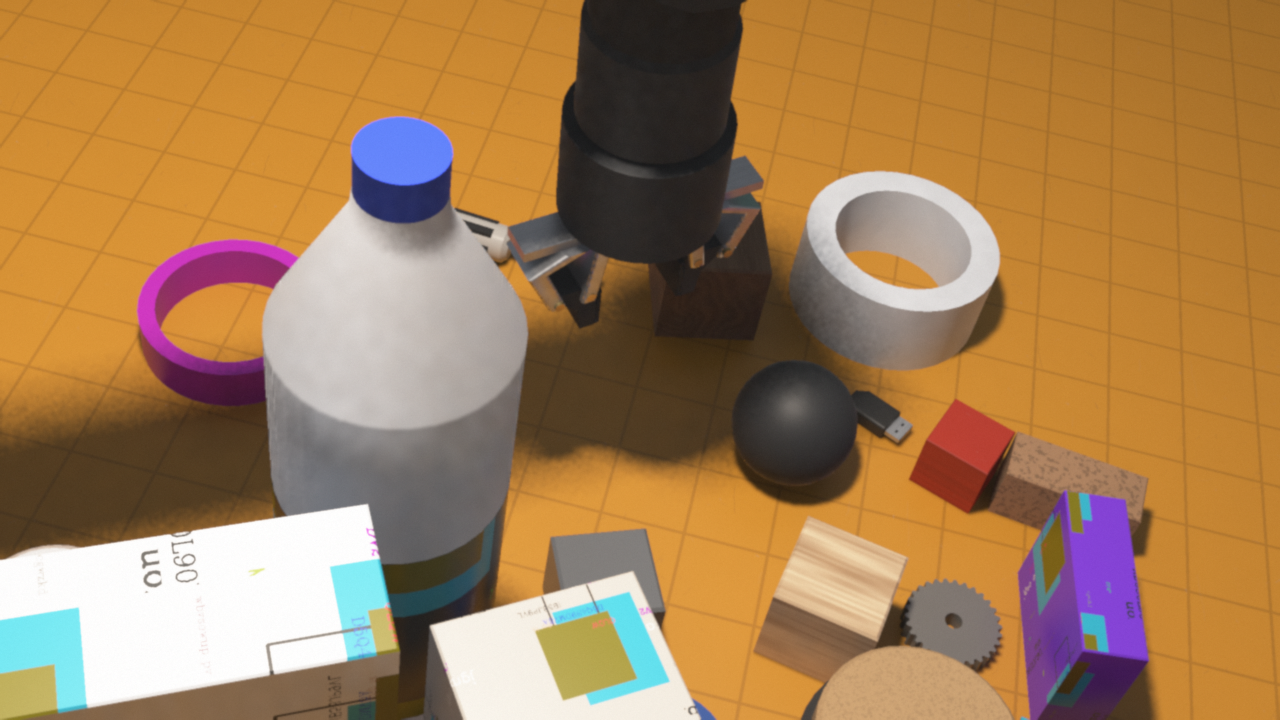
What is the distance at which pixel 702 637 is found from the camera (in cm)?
74.2

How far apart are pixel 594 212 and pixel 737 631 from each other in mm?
224

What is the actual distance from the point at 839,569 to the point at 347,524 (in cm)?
28.5

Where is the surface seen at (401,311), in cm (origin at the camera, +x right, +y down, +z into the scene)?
(-7.4, -1.5, 49.1)

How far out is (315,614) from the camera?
48.0 cm

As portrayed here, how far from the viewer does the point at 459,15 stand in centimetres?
102.1

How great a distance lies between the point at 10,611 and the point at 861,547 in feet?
1.268

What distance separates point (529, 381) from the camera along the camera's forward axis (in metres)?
0.829

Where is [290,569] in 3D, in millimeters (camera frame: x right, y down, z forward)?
(-107, 64, 489)

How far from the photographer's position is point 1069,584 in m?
0.711

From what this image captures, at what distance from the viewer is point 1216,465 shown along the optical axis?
85.6 cm

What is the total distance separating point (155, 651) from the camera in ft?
1.525

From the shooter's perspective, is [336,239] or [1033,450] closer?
[336,239]

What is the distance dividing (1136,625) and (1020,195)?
0.360 metres

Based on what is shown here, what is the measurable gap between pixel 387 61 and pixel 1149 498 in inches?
20.31

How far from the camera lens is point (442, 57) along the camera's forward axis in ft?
3.251

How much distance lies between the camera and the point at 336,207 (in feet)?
2.930

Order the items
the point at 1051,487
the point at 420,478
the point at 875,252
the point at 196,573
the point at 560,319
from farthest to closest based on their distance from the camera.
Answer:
the point at 875,252
the point at 560,319
the point at 1051,487
the point at 420,478
the point at 196,573

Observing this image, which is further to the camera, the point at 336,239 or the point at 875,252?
the point at 875,252

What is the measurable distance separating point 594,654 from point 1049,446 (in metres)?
0.372

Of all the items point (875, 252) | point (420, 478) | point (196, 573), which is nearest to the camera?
point (196, 573)

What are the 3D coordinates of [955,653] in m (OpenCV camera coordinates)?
(0.147, 0.137, 0.743)
